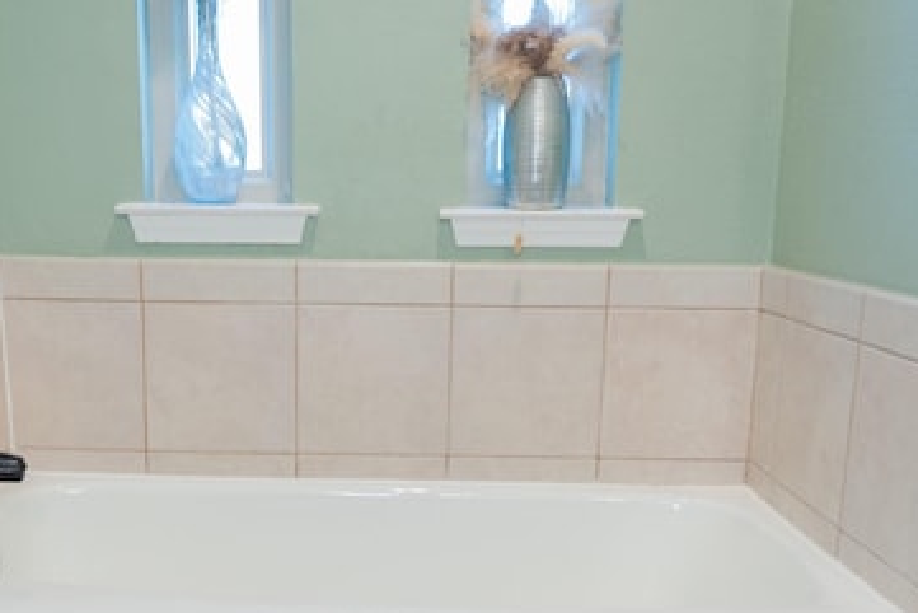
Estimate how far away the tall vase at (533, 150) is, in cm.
199.2
